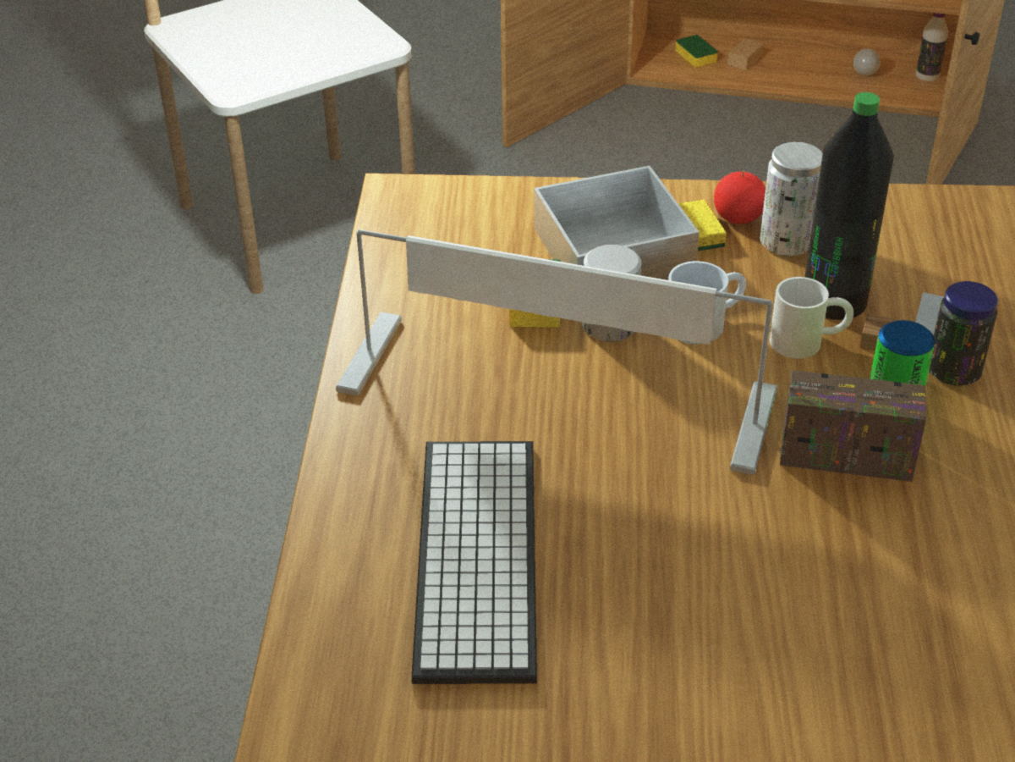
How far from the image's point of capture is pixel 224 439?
113.63 inches

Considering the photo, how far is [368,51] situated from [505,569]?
5.523ft

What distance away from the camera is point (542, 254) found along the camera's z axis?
84.73 inches

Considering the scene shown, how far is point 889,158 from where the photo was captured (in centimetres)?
189.2

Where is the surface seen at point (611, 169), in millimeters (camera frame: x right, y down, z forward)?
(244, -498, 3584)

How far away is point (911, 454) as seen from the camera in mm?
1769

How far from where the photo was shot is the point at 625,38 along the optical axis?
3.792 m

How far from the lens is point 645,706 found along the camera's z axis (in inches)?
61.18

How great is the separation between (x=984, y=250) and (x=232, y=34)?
1.683 meters

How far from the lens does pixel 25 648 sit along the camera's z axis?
250.6 centimetres

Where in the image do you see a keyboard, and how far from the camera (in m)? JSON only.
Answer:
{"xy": [476, 565], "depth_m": 1.684}

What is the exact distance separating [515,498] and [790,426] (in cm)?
33.3

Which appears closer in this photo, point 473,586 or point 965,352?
point 473,586

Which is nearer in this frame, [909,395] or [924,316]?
[909,395]

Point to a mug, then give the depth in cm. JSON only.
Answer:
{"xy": [803, 317], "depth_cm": 192.7}

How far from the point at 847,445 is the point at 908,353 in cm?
13.2

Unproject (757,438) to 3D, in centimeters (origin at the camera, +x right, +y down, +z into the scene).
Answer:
(30.3, 6.9, 184.0)

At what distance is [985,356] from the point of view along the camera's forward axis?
190.6cm

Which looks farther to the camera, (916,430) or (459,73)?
(459,73)
